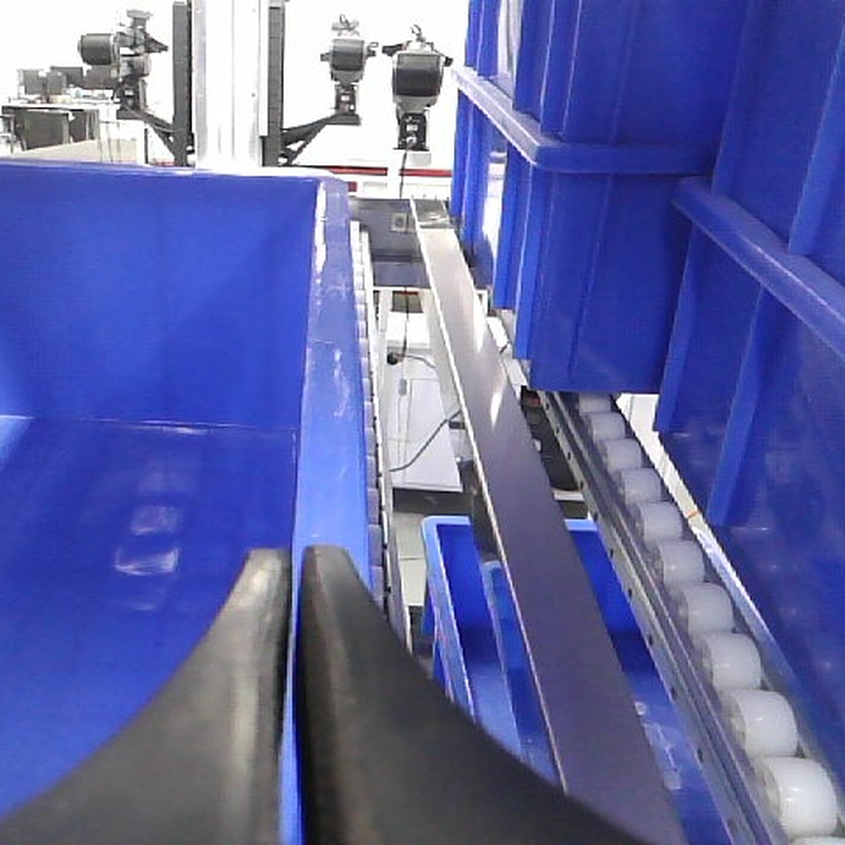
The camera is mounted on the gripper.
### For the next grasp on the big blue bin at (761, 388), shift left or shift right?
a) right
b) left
a

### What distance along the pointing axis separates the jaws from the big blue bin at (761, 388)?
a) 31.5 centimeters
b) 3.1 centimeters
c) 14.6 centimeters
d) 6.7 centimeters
a

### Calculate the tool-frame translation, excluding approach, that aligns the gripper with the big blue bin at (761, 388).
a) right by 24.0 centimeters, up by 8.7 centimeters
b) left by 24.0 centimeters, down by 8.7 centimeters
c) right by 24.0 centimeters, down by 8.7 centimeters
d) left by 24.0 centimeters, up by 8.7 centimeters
c

